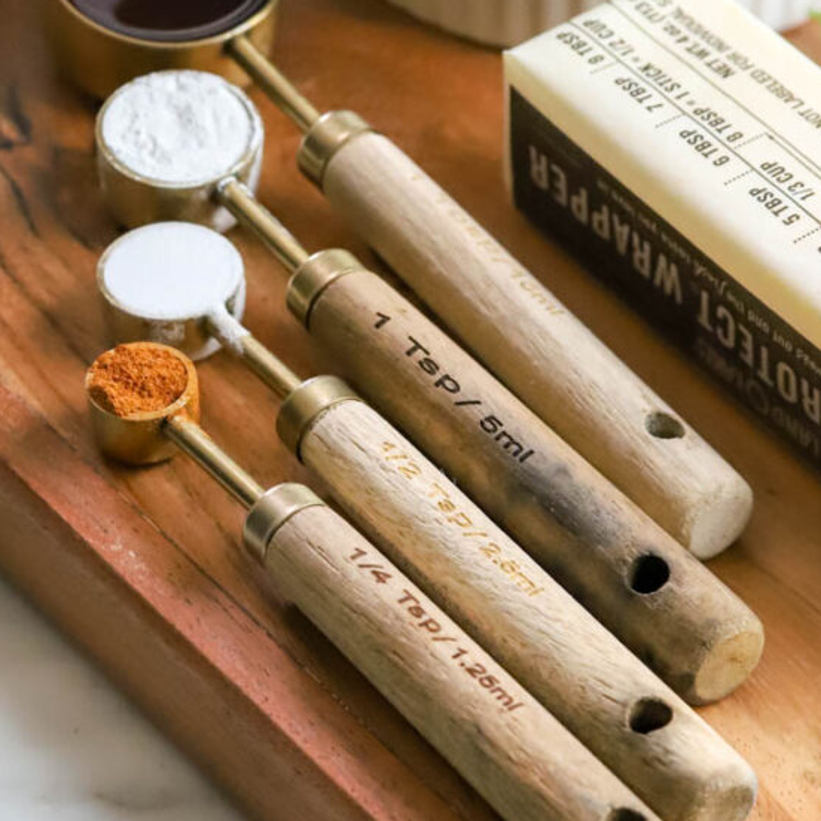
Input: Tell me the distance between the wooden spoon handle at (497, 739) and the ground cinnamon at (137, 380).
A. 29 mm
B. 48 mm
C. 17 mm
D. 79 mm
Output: D.
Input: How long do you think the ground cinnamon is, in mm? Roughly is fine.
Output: 15 mm.
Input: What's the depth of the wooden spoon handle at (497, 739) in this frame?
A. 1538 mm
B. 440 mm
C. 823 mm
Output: B.
